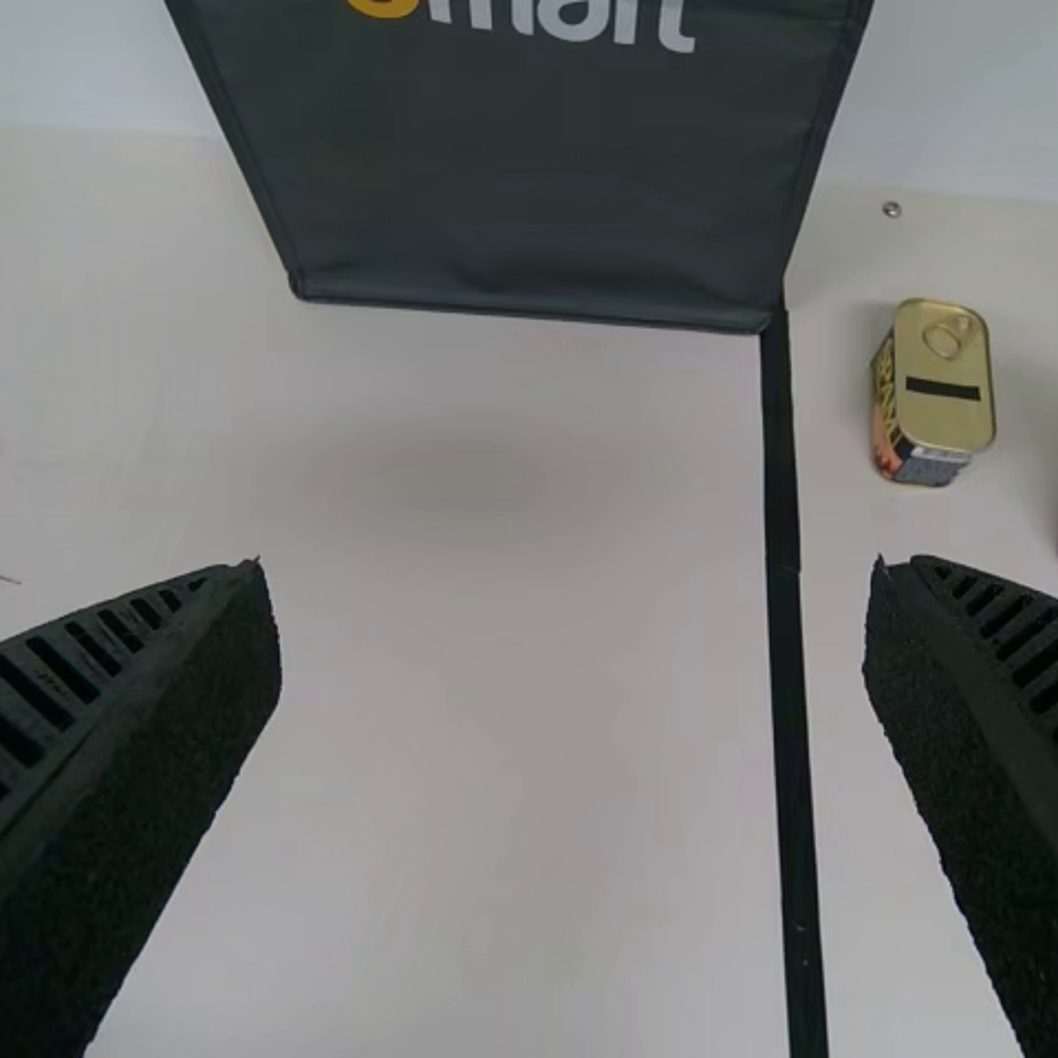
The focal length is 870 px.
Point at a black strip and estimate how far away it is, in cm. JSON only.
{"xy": [776, 391], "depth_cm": 52.6}
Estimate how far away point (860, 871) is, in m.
0.412
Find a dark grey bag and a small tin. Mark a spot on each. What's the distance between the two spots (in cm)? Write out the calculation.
Dark grey bag: pixel (571, 159), depth ≈ 43.3 cm
Small tin: pixel (933, 402), depth ≈ 47.6 cm
Difference in the image plane ≈ 22.8 cm
Depth difference = 47.6 − 43.3 = 4.3 cm
Total distance = √(difference in the image plane² + depth difference²) = √(22.8² + 4.3²) = 23.2 cm
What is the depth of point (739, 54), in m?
0.378
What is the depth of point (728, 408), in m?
0.518
